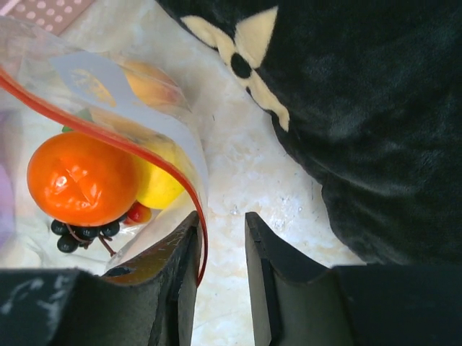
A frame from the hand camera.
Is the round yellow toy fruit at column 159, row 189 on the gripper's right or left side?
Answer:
left
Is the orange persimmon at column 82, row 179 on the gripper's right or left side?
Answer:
left
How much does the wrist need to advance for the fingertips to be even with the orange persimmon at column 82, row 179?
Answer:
~5 centimeters
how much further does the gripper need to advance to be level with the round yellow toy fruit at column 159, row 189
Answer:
~8 centimeters
